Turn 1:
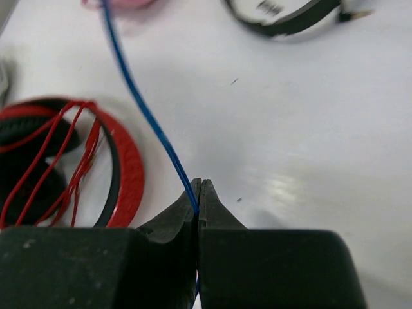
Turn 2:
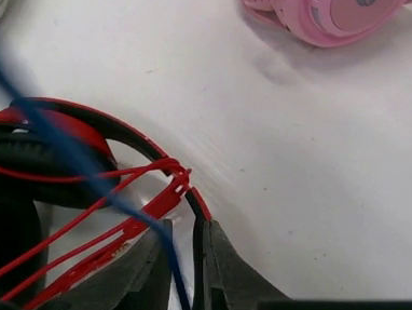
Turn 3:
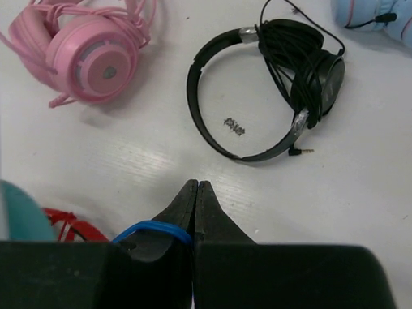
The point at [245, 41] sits 14.3in from the camera.
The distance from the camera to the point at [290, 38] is 12.6in.
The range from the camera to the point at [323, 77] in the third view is 11.9in.
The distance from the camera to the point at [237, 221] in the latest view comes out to 14.2in.
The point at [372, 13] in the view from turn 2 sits 11.7in from the camera.
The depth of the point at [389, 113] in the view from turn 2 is 12.0in.
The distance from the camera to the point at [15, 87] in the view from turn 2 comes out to 14.2in.
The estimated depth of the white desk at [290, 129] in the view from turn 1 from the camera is 8.7in.
